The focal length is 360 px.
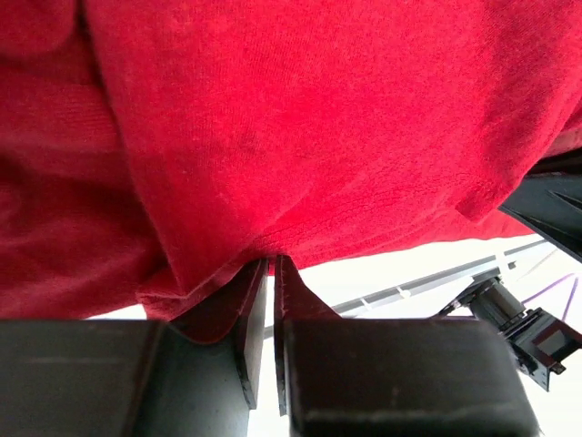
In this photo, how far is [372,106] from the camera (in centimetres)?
11.1

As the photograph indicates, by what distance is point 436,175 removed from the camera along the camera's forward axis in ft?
0.536

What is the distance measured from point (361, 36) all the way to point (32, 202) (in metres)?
0.087

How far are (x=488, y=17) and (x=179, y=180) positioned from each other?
0.336 feet

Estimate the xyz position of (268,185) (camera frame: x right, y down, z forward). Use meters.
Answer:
(-0.005, -0.011, 0.108)

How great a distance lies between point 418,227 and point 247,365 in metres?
0.145

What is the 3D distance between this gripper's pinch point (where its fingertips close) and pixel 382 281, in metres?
0.159

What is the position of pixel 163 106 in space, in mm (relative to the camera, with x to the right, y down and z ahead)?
(-26, -25, 76)

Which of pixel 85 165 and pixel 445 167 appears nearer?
pixel 85 165

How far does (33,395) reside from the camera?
30 millimetres

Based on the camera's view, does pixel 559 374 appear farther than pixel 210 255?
Yes

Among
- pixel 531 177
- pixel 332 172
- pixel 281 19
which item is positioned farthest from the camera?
pixel 531 177

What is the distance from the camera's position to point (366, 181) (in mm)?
139

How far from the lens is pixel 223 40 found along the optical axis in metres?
0.073

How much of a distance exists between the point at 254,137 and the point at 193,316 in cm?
4.8

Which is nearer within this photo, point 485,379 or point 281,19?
point 485,379

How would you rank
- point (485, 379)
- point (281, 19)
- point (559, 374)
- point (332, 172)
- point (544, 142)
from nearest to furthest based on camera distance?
point (485, 379)
point (281, 19)
point (332, 172)
point (544, 142)
point (559, 374)

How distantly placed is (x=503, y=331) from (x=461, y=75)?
1.485ft

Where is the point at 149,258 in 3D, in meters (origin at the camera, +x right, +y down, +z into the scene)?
(-0.041, 0.011, 0.108)

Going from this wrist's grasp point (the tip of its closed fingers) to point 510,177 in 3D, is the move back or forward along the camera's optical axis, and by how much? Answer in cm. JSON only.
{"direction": "forward", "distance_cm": 2.6}

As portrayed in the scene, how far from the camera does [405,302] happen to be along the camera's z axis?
0.364m

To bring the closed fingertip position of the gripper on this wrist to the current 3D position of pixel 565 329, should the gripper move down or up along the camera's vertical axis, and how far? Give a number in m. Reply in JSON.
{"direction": "down", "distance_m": 0.118}

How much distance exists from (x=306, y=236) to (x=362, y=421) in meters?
0.117

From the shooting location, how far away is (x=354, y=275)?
0.237m

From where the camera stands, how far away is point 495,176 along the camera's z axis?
0.581 ft

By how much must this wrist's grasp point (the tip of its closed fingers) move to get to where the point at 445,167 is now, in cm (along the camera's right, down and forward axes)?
(7.9, -4.1, 1.3)

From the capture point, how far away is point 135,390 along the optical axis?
3.2cm
